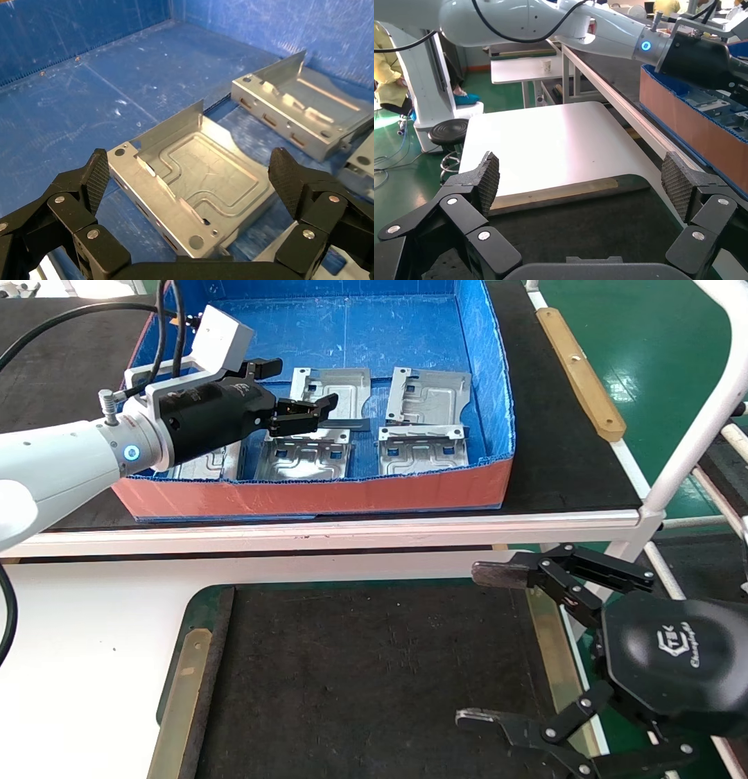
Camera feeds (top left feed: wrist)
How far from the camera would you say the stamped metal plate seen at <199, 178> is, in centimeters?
roughly 21.0 cm
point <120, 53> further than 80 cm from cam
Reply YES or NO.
NO
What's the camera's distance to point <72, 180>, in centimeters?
roughly 11.7 cm
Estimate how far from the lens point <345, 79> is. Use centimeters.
roughly 29.5 cm
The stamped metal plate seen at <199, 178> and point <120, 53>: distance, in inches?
roughly 9.9 in
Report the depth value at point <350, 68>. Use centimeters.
roughly 28.6 cm
